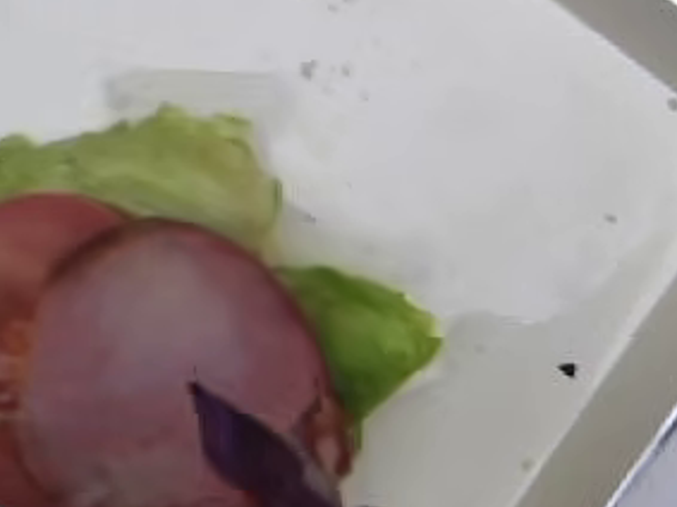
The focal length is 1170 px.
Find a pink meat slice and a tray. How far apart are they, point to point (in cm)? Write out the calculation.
Pink meat slice: pixel (166, 307), depth ≈ 21.2 cm
Tray: pixel (513, 130), depth ≈ 25.5 cm
Offset in the image plane ≈ 7.9 cm
Depth offset = 25.5 - 21.2 = 4.3 cm
Distance = √(offset in the image plane² + depth offset²) = √(7.9² + 4.3²) = 9.0 cm
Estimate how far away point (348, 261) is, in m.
0.256
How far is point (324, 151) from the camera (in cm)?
25.0
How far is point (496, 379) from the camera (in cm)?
26.8
